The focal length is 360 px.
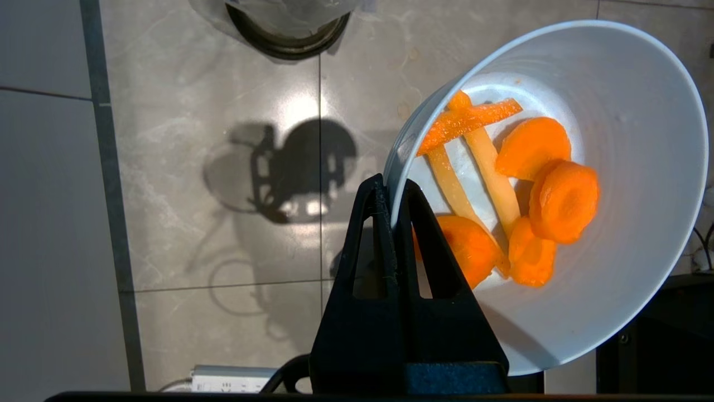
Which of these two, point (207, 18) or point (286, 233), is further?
point (286, 233)

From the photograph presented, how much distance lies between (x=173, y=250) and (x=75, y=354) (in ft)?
0.818

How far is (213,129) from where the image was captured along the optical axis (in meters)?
0.665

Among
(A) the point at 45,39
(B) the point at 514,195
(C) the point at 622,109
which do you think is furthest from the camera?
(A) the point at 45,39

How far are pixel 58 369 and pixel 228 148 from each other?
409 millimetres

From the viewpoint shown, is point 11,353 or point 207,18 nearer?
point 11,353

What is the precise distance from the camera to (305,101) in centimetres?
68.9

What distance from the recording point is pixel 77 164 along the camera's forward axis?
49.7 centimetres

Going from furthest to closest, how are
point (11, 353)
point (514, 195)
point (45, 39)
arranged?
1. point (45, 39)
2. point (11, 353)
3. point (514, 195)

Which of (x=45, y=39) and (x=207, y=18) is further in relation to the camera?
(x=207, y=18)

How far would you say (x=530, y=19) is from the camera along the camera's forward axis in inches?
29.49

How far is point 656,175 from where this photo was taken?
0.132 m

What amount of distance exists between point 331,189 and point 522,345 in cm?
61.2

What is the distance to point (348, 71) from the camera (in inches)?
27.33

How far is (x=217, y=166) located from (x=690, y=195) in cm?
67.8

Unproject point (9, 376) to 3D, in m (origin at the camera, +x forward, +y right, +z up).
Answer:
(0.366, -0.356, -0.173)

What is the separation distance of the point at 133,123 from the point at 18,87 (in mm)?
247

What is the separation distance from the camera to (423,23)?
0.704m

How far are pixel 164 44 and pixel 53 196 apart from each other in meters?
0.322

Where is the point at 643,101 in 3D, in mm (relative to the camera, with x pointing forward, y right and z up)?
(119, 94, 35)

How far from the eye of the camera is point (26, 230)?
0.392 m

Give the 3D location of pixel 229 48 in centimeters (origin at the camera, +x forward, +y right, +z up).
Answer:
(64.1, -23.2, 27.9)

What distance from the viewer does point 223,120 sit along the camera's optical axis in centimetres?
66.5
